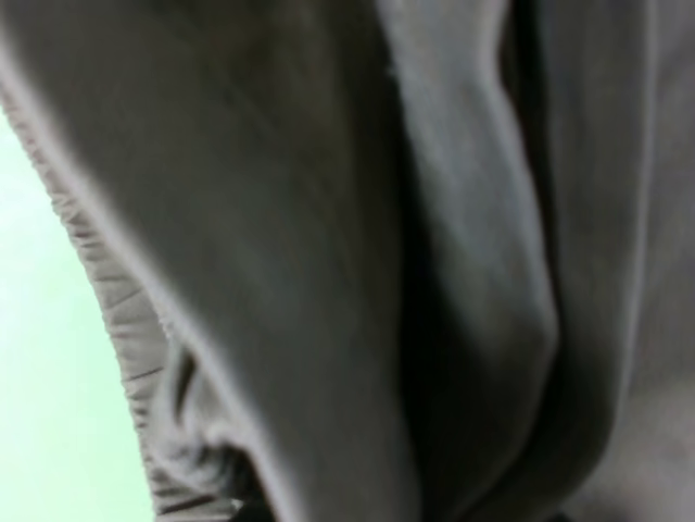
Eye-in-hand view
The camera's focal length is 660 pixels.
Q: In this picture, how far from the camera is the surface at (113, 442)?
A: That's 25.2 cm.
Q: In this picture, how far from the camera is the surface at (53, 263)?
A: That's 22.9 cm.
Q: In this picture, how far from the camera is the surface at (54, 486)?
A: That's 25.9 cm.
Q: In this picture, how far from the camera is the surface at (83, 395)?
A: That's 24.6 cm.
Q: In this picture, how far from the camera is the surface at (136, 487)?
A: That's 25.9 cm.
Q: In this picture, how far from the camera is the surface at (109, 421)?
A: That's 24.9 cm.
